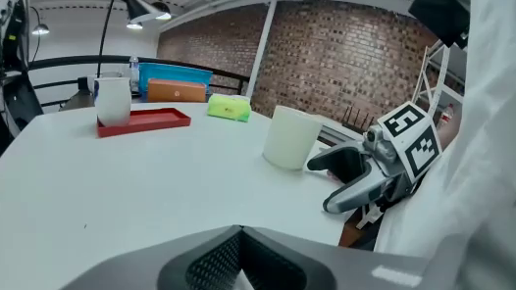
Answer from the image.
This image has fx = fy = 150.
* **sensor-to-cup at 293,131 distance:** 22.9 cm
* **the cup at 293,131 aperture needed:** 8.1 cm
